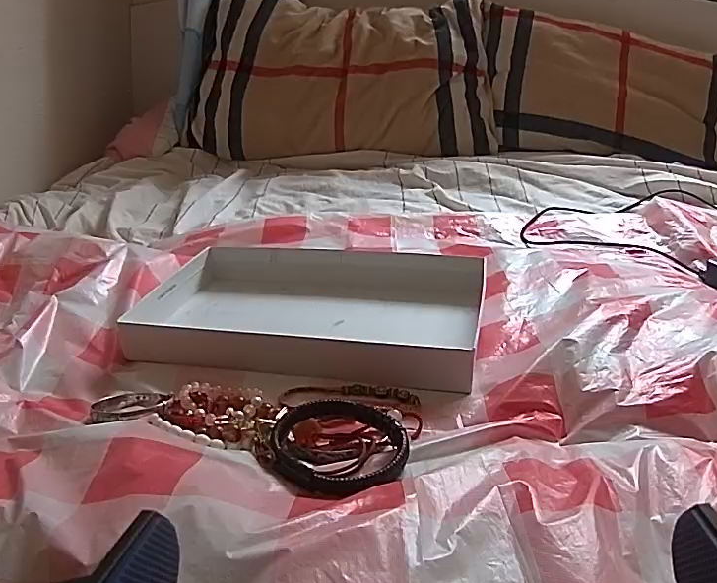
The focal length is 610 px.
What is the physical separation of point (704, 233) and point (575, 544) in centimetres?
63.7

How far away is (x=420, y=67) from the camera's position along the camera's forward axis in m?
1.149

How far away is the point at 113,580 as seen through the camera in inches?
3.39

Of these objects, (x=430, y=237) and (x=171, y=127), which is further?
(x=171, y=127)

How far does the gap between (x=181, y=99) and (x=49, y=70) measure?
12.33 inches

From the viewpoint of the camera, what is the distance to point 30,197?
896 millimetres

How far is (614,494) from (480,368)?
0.182 metres

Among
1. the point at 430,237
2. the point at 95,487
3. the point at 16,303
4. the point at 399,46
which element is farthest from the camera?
the point at 399,46

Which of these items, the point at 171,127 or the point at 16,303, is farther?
the point at 171,127

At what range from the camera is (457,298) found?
1.862 feet

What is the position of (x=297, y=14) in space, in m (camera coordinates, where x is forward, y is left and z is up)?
(1.195, 0.139, 0.591)

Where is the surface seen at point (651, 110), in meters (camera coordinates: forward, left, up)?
(1.105, -0.588, 0.385)

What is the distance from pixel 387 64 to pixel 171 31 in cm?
62.3

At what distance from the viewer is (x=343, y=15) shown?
47.67 inches

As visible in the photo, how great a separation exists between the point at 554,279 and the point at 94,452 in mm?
440

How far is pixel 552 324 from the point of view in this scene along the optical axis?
0.488m

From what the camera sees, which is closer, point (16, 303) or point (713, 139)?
point (16, 303)

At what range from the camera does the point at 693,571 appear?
0.090m

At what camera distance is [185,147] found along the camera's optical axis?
1.253 m

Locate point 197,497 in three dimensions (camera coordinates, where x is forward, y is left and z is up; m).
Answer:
(0.268, 0.078, -0.095)

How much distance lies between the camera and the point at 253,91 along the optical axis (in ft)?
3.888

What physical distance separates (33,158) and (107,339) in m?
0.828

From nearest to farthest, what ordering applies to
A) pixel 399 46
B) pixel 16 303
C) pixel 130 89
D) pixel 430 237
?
1. pixel 16 303
2. pixel 430 237
3. pixel 399 46
4. pixel 130 89
